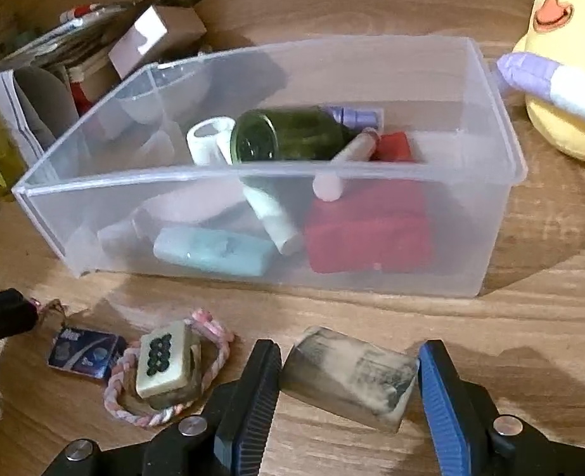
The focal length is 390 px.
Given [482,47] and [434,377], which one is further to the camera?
[482,47]

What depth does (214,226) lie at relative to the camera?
0.17 metres

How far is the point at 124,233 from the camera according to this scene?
0.20 m

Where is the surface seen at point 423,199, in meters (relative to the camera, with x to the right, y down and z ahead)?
(0.045, -0.014, 0.132)

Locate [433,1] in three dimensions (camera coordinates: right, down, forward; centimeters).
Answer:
(11.5, -20.9, 28.1)

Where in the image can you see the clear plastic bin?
[486,188]

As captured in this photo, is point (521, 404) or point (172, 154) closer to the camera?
point (521, 404)

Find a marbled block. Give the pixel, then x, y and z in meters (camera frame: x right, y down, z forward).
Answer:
[350, 379], at (0.016, 0.042, 0.110)

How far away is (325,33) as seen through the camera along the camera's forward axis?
1.100 ft

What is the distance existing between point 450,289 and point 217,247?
0.364 feet

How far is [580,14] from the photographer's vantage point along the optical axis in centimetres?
14.7

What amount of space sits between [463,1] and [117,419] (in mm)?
385

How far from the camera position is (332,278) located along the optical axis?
0.18 metres

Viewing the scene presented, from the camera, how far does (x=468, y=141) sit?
22.9 centimetres

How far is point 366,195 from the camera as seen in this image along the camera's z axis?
137 mm

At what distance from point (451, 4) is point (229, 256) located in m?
0.28

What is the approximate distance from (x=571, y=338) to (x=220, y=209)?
0.542 feet

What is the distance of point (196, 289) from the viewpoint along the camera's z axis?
8.25 inches

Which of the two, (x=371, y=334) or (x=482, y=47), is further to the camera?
(x=482, y=47)
